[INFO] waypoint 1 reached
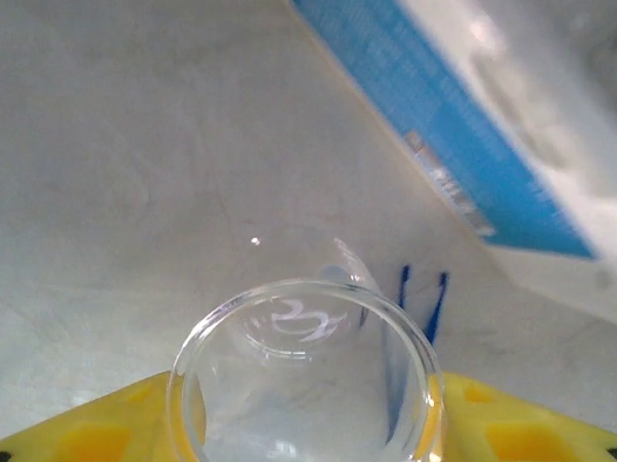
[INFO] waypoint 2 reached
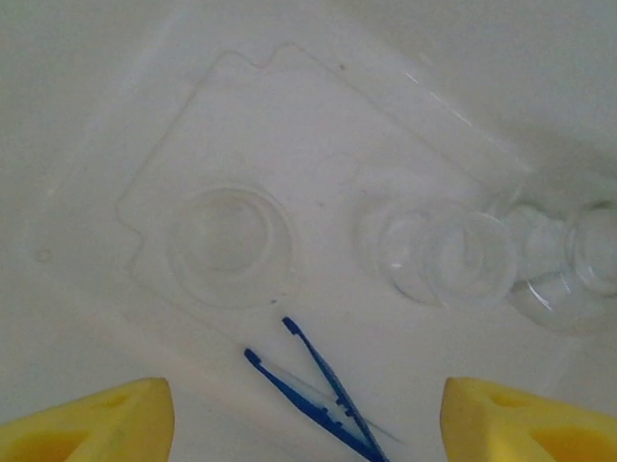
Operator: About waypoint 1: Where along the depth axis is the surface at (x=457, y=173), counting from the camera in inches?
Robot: Around 9.1 in.
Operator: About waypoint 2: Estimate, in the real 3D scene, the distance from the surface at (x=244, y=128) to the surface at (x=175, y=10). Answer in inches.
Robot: Estimated: 2.5 in.
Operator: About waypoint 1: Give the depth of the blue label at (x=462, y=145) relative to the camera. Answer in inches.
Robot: Somewhere near 7.9 in.
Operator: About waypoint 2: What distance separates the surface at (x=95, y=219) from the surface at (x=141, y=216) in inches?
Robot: Roughly 0.8 in.
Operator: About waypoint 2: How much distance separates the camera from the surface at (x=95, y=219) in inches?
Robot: Somewhere near 8.3 in.
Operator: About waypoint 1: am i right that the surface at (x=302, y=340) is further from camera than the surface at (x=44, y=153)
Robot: no
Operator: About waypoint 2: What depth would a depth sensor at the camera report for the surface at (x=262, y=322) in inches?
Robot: It's 8.9 in away.
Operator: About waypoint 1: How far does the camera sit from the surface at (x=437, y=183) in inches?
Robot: It's 10.5 in away.
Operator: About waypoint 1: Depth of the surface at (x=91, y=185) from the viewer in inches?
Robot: Roughly 10.4 in.
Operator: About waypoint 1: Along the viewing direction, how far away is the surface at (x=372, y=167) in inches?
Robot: 11.2 in from the camera.
